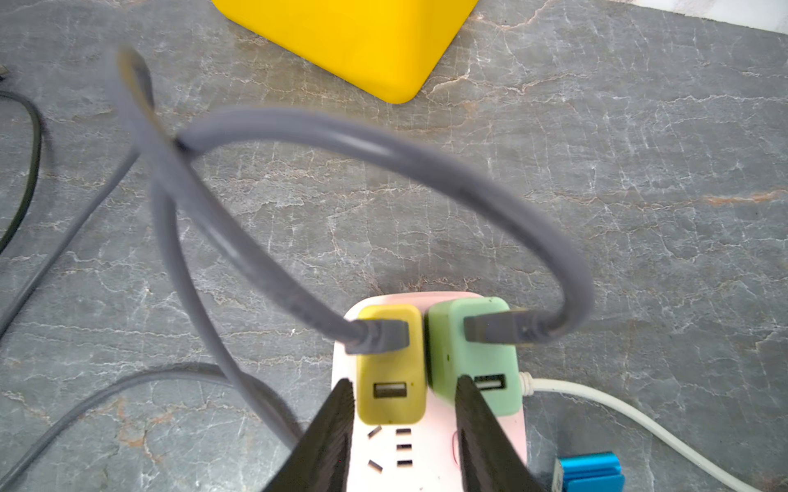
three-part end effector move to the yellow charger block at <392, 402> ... 3 mm to the left; 6 mm down; 3 mm forward
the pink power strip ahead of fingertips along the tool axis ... 11 mm
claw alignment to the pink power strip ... 1 mm to the right; 57 mm down
